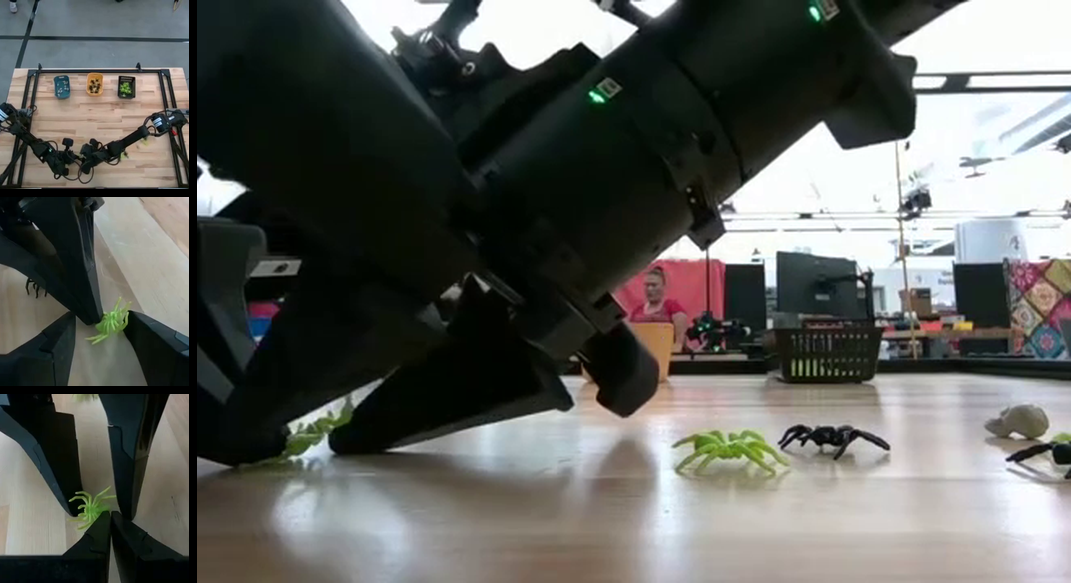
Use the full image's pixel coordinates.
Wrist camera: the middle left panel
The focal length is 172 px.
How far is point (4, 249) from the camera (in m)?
0.090
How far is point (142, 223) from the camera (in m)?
0.128
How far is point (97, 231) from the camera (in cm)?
13.8
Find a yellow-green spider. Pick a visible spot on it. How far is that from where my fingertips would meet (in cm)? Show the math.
Where the fingertips would meet: pixel (106, 319), depth ≈ 10.9 cm
Yellow-green spider: pixel (110, 323), depth ≈ 10.0 cm
Ahead = object depth - fingertip depth = 10.0 - 10.9 = -0.9 cm
Right of the fingertips ≈ 0.1 cm
Down from the fingertips ≈ 0.0 cm
Total distance = sqrt(ahead^2 + right^2 + down^2) = sqrt((-0.9)^2 + 0.1^2 + 0.0^2) = 0.9 cm
